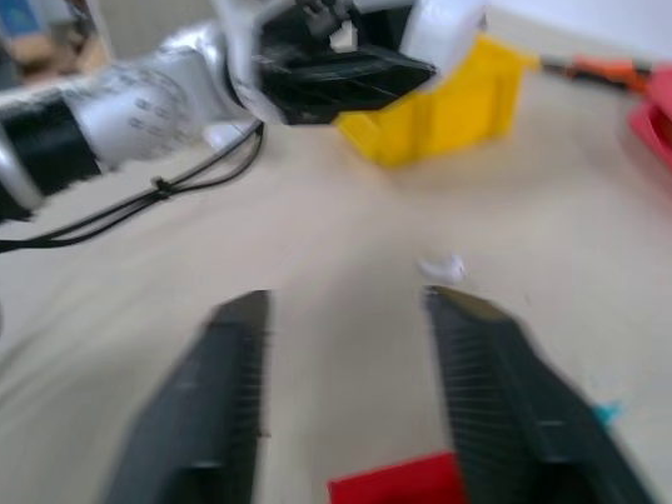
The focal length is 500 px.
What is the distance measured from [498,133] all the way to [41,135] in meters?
0.404

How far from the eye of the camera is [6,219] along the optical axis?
26.4cm

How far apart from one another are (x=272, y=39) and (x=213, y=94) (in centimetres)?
4.9

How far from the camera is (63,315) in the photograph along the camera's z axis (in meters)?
0.343

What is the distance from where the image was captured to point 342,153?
48.6 cm

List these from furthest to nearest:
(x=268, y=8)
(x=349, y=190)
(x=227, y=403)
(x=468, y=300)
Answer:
(x=349, y=190), (x=268, y=8), (x=468, y=300), (x=227, y=403)

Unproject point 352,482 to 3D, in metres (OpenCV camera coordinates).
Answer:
(0.007, 0.098, 0.206)

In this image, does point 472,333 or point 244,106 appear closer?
point 472,333

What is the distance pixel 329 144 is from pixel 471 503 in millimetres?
449

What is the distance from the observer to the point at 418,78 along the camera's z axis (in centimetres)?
23.3

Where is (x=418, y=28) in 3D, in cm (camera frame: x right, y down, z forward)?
(3.7, -10.2, 22.4)

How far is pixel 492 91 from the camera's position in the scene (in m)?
0.464

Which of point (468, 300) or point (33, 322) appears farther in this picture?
point (33, 322)

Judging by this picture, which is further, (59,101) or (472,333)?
(59,101)

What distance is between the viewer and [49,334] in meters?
0.330

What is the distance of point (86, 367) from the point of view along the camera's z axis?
307mm

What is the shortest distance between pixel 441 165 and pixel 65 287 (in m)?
0.336

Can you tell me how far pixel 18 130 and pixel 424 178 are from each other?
31.5 cm

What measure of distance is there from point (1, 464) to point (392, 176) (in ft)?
1.167

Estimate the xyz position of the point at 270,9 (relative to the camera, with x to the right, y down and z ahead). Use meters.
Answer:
(-0.034, -0.125, 0.253)

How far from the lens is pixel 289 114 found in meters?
0.271

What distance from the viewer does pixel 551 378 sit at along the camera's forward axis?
67 millimetres

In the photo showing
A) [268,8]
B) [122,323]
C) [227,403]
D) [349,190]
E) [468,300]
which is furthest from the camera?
[349,190]
